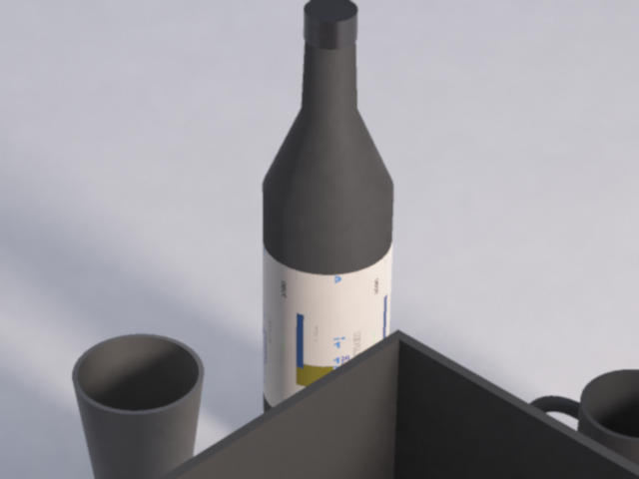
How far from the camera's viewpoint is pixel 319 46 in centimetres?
120.2

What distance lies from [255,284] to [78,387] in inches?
10.63

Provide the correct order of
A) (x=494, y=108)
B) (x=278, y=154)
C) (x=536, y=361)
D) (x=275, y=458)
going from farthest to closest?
(x=494, y=108)
(x=536, y=361)
(x=278, y=154)
(x=275, y=458)

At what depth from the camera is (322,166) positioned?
1232 millimetres

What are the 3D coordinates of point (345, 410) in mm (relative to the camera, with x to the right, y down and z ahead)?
(13, 84, 1082)

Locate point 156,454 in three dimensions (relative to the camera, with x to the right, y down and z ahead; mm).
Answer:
(-94, 124, 1267)

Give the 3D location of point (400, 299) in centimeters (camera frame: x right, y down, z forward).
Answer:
(5.5, 4.1, 149.7)

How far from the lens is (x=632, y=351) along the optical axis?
1.451 metres

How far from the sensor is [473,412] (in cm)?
107.2

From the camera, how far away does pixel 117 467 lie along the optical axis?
1274 mm

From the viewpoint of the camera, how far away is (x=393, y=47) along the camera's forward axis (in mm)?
1788

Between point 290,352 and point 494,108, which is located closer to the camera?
point 290,352

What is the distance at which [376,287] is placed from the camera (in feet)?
4.197

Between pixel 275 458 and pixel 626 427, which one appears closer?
pixel 275 458

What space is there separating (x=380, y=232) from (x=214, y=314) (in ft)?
0.822

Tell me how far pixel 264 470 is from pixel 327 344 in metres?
0.242

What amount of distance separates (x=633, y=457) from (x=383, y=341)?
8.99 inches

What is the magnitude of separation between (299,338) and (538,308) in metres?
0.258

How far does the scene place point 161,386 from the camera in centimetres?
131.6

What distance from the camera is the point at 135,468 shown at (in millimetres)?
1272

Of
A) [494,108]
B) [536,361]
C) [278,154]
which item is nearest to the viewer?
[278,154]

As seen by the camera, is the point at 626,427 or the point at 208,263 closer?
the point at 626,427

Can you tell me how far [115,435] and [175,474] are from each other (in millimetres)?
258
